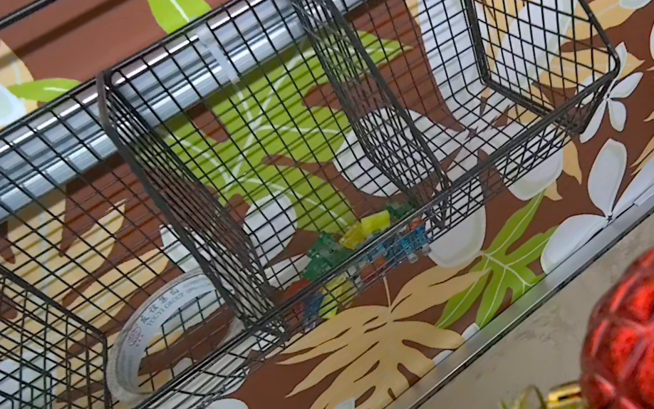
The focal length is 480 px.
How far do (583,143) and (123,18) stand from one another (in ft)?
1.401

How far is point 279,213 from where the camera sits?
41.0cm

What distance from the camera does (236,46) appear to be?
320mm

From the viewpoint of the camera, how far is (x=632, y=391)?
6.5 cm

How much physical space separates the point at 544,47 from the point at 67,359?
443 mm

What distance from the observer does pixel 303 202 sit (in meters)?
0.415

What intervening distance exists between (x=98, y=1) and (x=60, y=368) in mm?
240

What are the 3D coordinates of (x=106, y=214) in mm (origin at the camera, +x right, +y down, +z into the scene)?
(-137, 10, 371)

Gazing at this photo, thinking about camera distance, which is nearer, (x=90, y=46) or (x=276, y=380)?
(x=90, y=46)

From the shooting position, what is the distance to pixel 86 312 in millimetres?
394

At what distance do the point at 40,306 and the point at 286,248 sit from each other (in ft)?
0.537

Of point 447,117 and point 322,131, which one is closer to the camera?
point 322,131

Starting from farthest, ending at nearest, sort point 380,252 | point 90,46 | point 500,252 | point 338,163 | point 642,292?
1. point 500,252
2. point 338,163
3. point 90,46
4. point 380,252
5. point 642,292

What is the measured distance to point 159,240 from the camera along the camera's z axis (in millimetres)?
391

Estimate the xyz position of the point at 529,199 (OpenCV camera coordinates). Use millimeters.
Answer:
(224, -8, 501)

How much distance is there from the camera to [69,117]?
31.1 cm

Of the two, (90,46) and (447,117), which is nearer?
(90,46)

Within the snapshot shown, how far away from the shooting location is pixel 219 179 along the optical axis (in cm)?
38.5

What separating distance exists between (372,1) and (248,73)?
0.322 ft

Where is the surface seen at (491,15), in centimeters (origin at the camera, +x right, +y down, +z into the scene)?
(13.3, -14.2, 38.5)

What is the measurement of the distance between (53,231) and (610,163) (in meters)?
0.534

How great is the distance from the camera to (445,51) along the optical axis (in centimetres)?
39.6

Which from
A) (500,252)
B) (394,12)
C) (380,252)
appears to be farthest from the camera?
(500,252)
